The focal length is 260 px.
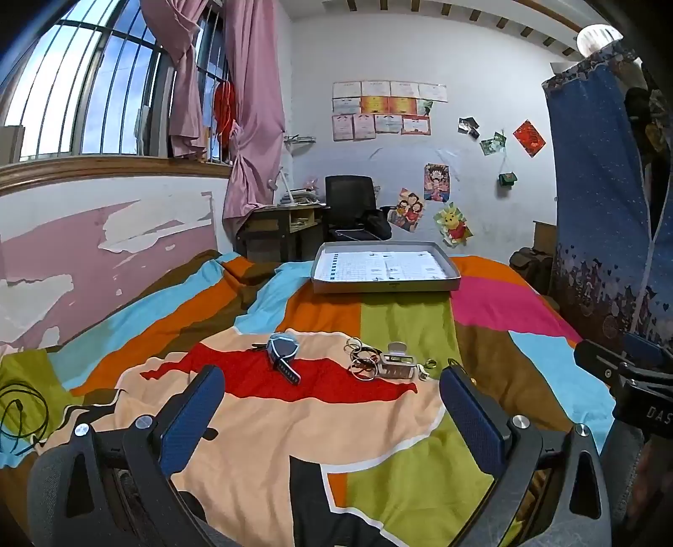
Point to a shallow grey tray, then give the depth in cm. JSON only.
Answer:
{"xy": [385, 286], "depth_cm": 55.2}

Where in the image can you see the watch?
[283,354]

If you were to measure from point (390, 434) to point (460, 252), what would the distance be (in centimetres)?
240.9

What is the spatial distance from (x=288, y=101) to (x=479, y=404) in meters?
2.843

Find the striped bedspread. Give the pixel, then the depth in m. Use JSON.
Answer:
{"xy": [404, 320], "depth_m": 0.532}

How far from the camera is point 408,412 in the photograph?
31.0 cm

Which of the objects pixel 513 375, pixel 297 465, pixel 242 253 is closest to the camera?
pixel 297 465

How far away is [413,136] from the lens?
203.7 cm

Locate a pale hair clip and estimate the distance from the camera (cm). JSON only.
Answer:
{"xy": [396, 363], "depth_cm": 38.5}

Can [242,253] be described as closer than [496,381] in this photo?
No

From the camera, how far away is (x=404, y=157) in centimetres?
212.6

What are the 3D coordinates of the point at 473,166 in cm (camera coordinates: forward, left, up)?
(200.0, -134.7, 121.2)

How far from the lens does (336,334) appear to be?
1.601ft

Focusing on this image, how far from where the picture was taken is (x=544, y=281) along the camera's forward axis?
1.198 metres

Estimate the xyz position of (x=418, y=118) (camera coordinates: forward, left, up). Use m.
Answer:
(1.959, -0.819, 1.661)

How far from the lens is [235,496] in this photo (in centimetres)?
18.3

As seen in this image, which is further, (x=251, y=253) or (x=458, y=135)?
(x=458, y=135)

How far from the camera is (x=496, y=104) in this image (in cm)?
169.3

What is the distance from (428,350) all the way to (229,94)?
5.672 ft

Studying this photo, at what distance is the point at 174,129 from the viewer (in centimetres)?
79.2

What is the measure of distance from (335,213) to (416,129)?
3.863ft

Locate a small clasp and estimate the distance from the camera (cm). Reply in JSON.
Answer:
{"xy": [424, 371], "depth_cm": 40.2}
